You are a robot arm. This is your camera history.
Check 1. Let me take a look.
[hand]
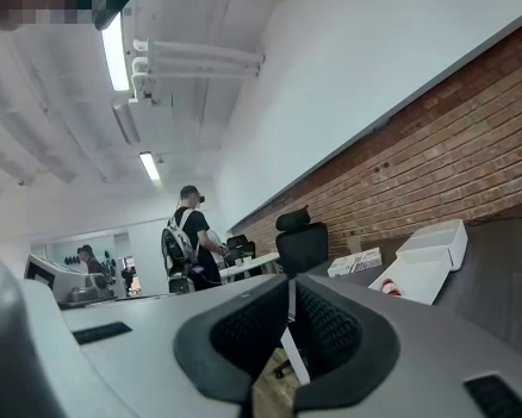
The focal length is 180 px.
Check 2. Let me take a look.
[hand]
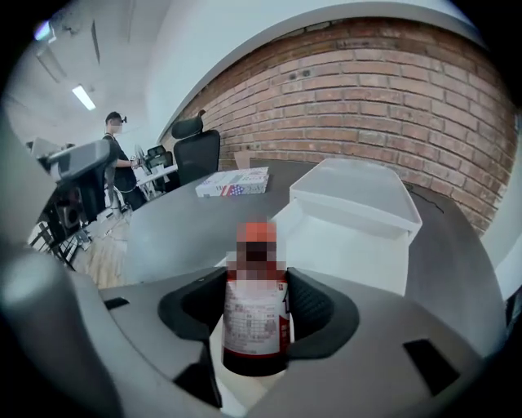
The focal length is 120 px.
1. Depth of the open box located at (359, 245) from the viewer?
approximately 0.15 m
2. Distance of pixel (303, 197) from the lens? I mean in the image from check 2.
approximately 0.19 m
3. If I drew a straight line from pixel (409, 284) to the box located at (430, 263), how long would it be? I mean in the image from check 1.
approximately 0.11 m
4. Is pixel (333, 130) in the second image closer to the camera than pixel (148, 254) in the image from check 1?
yep
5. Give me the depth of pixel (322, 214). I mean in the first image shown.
approximately 1.55 m
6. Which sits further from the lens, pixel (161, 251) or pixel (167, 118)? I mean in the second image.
pixel (167, 118)
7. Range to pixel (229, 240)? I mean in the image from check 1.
approximately 2.99 m
